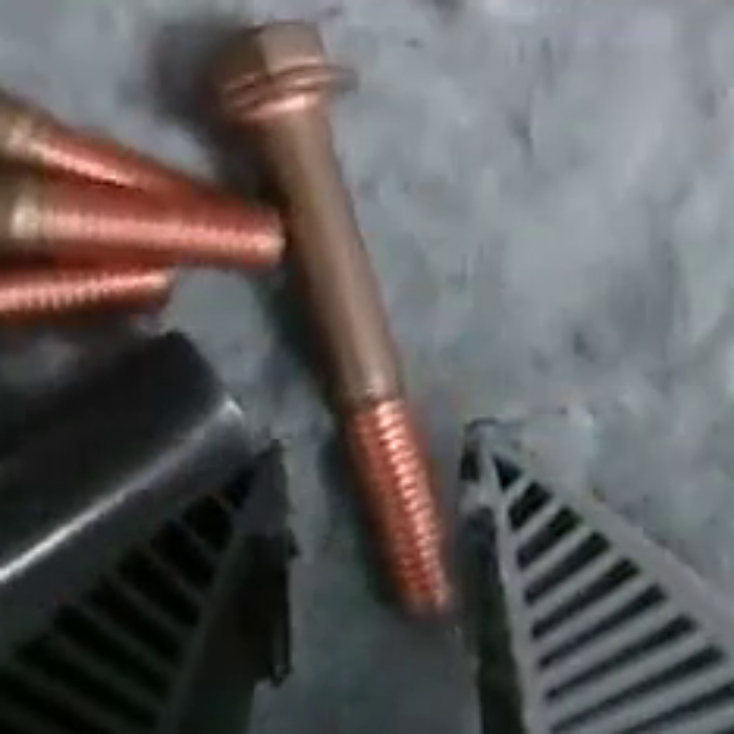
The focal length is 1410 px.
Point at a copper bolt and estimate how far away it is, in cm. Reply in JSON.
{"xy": [280, 76], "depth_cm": 16.9}
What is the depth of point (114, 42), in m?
0.181
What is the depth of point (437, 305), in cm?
18.2
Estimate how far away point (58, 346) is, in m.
0.171
